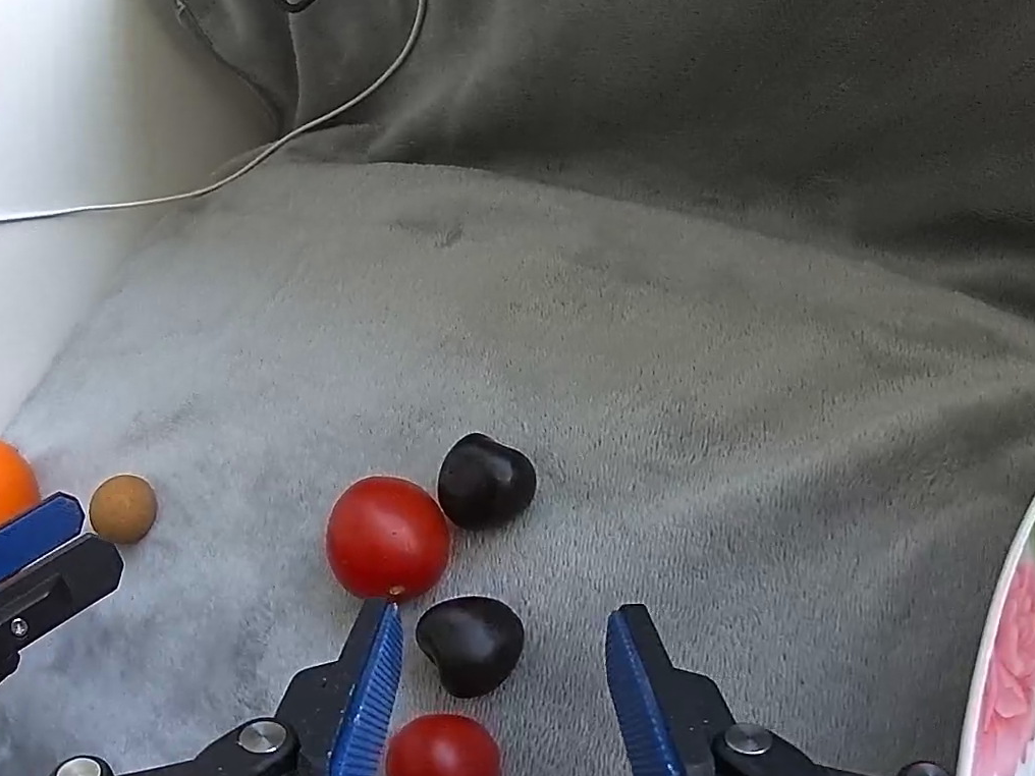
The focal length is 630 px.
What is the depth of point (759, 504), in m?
0.141
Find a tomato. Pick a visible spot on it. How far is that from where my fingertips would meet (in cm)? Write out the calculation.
Where the fingertips would meet: pixel (502, 633), depth ≈ 12.9 cm
Tomato: pixel (388, 540), depth ≈ 14.7 cm
Ahead = object depth − fingertip depth = 14.7 − 12.9 = 1.8 cm
Right of the fingertips ≈ -2.7 cm
Down from the fingertips ≈ -1.7 cm
Distance = √(ahead² + right² + down²) = √(1.8² + (-2.7)² + (-1.7)²) = 3.7 cm
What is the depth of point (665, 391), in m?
0.167
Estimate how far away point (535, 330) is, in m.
0.191
